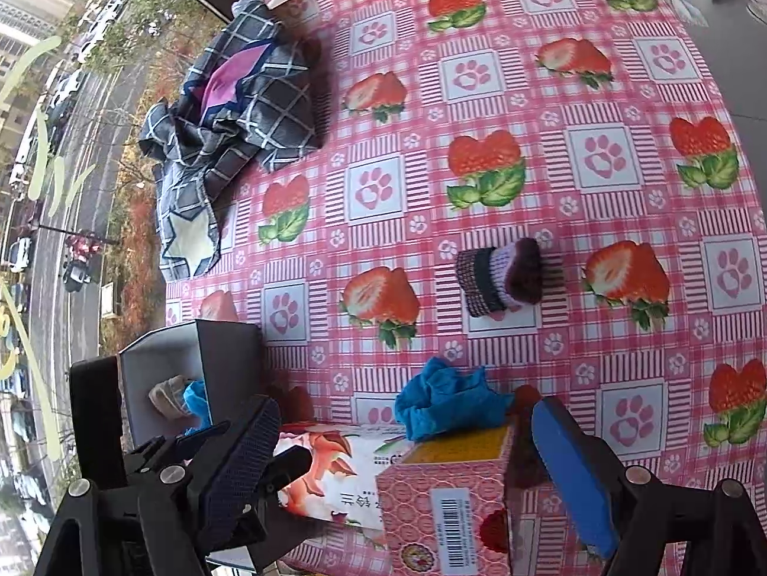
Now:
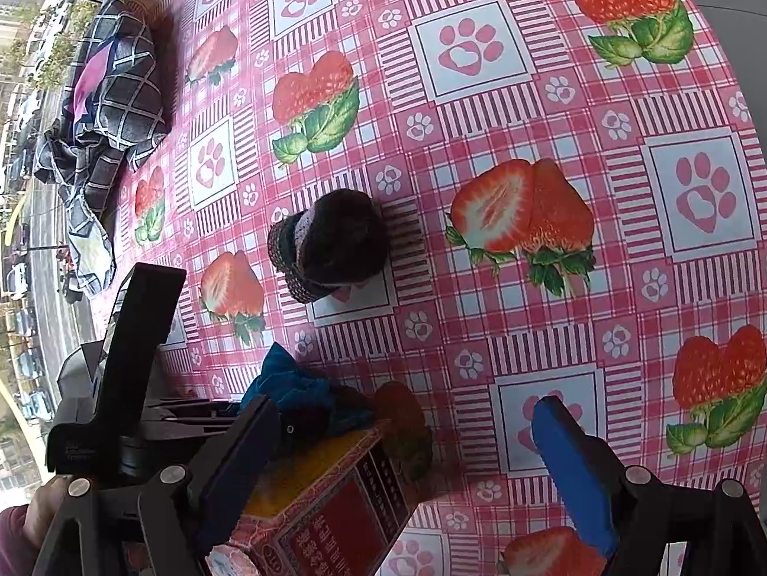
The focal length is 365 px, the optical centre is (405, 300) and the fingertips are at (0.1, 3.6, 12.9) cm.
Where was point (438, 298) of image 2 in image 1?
[570, 325]
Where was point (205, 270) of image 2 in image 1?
[353, 278]
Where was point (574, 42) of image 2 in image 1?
[668, 167]
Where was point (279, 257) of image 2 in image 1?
[471, 281]
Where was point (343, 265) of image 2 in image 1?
[532, 293]
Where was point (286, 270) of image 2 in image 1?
[472, 291]
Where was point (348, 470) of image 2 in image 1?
[500, 457]
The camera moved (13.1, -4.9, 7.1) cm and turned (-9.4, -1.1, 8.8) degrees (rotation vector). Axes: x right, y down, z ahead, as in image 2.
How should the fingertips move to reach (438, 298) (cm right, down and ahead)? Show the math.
Same point in image 1: (570, 325)
Lens distortion: too large to triangulate
Depth by eye: about 22.6 cm
Right of the camera = (x - centre x) * depth / focal length = (438 - 405) * 22.6 / 365 = 2.0 cm
Down from the camera = (y - centre y) * depth / focal length = (298 - 300) * 22.6 / 365 = -0.1 cm
From the fingertips = (right, down, depth) - fingertips = (2.0, -0.1, 22.6) - (0.1, 3.6, 12.9) = (1.9, -3.7, 9.7) cm
Between the fingers? no
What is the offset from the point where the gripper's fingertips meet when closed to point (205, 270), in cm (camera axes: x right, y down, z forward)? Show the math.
Same point in image 1: (353, 278)
Lens distortion: too large to triangulate
Depth by eye: about 30.4 cm
Right of the camera: about -18.7 cm
Down from the camera: about -2.8 cm
From the fingertips = (right, down, depth) - fingertips = (-18.7, -2.8, 30.4) - (0.1, 3.6, 12.9) = (-18.8, -6.4, 17.5) cm
Between the fingers? no
